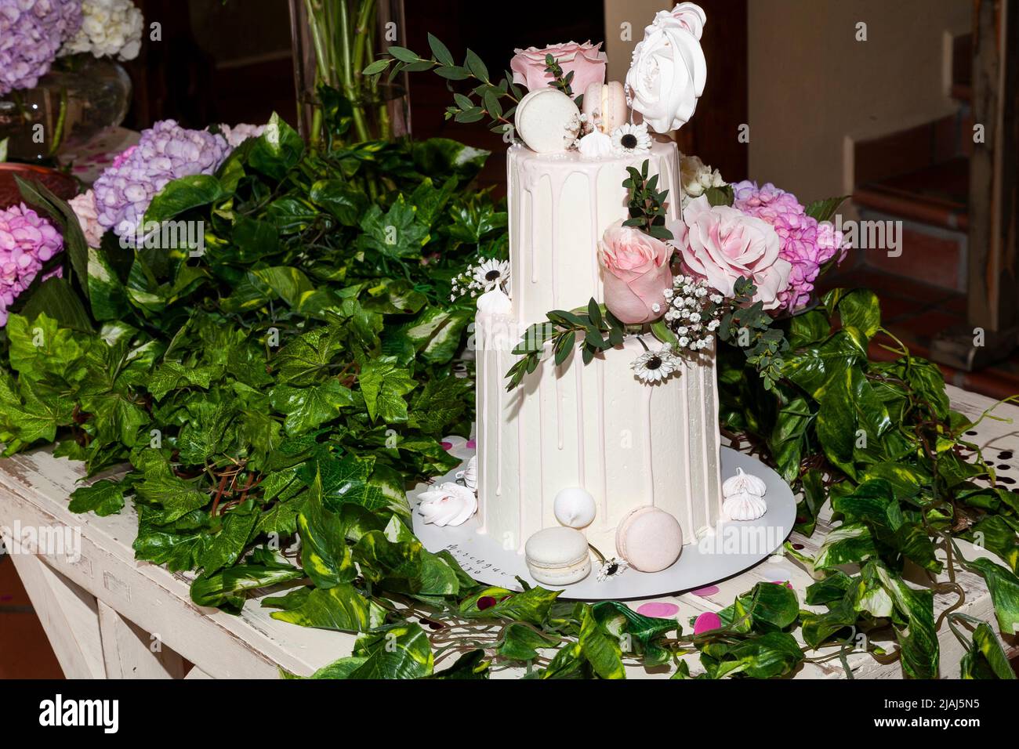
The two-tier white cake is approximately 153 millimeters in width.
A ruler laid along the two-tier white cake would read about 262 millimeters.
The span of the pink macaron at pixel 649,539 from edge to edge is 45 millimeters.
